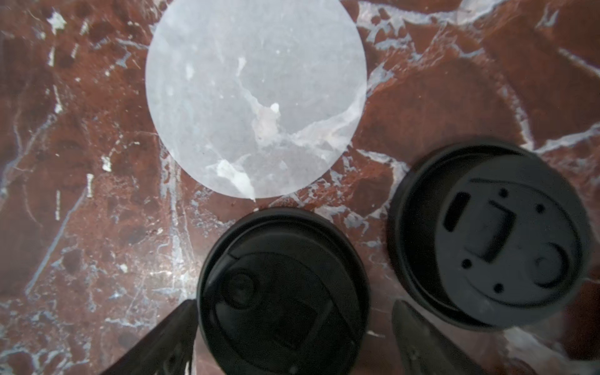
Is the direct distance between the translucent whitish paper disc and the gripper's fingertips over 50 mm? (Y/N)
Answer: Y
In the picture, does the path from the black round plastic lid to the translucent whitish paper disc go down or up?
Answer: Up
